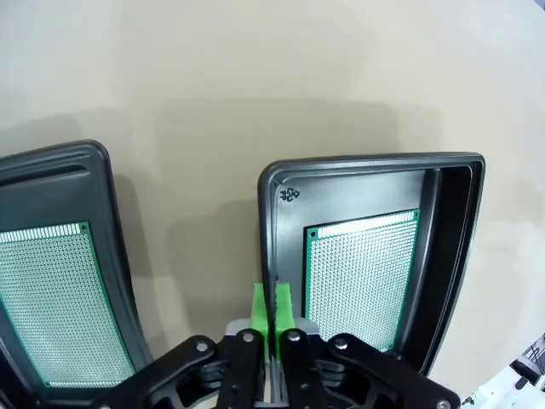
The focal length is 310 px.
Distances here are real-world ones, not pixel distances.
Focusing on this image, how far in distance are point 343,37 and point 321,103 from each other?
0.143 ft

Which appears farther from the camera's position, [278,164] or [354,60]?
[354,60]

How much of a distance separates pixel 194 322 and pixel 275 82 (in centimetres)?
14.7

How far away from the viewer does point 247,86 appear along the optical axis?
0.149 meters

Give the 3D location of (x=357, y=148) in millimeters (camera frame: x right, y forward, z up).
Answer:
(51, 178, 36)

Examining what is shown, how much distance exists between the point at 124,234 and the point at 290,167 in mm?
99

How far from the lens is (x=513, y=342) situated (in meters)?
0.372

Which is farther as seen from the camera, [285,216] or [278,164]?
[285,216]

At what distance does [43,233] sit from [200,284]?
0.312ft

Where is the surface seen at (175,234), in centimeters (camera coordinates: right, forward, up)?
(-5.2, 15.8, -1.4)

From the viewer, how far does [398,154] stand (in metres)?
0.123

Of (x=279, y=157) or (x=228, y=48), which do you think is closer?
(x=228, y=48)

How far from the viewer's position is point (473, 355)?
0.319 meters

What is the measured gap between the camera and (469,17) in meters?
0.179

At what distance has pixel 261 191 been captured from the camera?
0.107 m

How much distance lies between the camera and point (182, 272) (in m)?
0.165

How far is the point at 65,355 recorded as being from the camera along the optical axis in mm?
153

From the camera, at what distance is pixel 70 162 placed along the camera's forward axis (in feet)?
0.353

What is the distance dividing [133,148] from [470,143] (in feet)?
0.792

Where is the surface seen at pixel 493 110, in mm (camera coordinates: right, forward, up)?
(194, 210, 86)

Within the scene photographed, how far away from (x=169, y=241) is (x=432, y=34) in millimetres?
222
